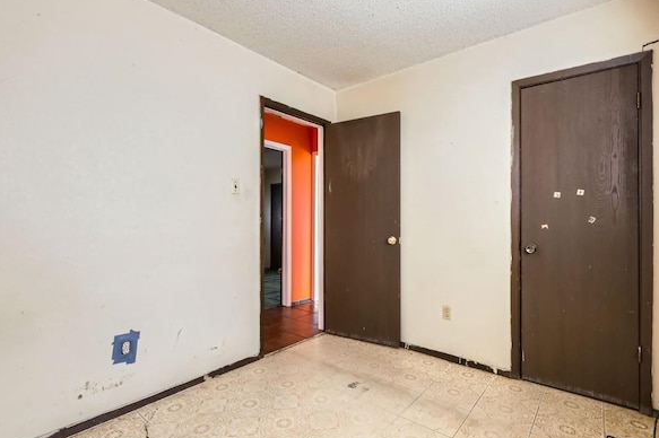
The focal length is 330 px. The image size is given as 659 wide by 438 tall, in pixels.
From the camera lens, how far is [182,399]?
2.07 meters

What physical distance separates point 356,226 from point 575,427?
199cm

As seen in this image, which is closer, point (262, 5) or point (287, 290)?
point (262, 5)

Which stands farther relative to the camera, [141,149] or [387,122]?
[387,122]

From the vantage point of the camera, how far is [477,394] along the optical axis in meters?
2.06

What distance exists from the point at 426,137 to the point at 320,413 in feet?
6.95

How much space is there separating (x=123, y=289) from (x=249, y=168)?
1.14m

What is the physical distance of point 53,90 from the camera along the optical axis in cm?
170

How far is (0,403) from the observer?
1.57 metres

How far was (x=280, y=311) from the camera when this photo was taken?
163 inches

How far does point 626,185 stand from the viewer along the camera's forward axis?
187cm

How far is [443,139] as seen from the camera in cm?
261

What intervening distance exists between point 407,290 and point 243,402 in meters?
1.51

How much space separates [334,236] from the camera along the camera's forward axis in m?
3.24

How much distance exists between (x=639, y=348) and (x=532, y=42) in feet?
6.53

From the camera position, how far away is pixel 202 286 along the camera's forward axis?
230 cm

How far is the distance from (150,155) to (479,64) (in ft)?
7.68

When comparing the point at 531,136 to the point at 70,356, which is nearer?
the point at 70,356

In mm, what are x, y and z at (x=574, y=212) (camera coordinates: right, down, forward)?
(1523, -39, 2024)

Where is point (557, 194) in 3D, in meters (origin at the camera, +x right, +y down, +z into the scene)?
(1.46, -0.16, 2.08)

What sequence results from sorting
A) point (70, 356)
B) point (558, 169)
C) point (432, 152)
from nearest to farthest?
point (70, 356)
point (558, 169)
point (432, 152)

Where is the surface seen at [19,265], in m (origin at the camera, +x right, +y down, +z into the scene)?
(-1.44, 0.22, 1.61)

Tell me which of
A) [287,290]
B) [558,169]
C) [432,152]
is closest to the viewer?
[558,169]
